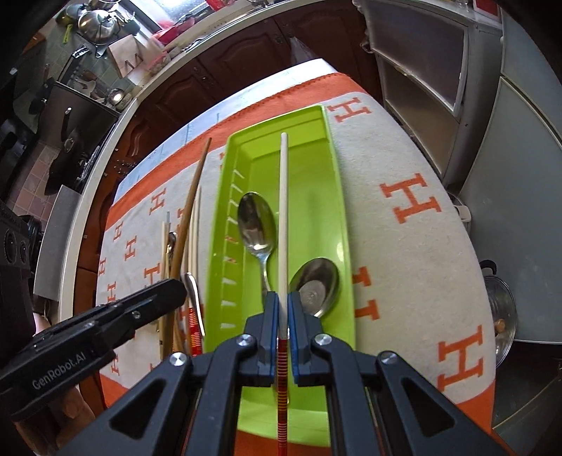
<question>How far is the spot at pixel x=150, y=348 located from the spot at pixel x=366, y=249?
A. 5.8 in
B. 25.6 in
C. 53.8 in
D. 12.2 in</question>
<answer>D.</answer>
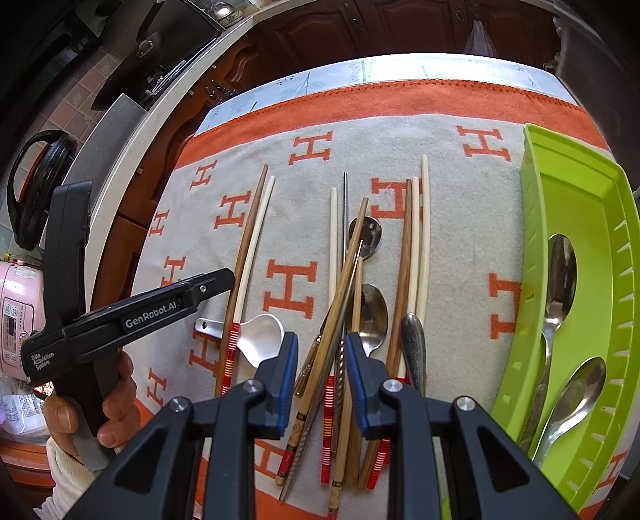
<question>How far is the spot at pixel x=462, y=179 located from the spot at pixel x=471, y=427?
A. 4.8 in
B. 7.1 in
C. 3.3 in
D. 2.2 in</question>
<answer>B.</answer>
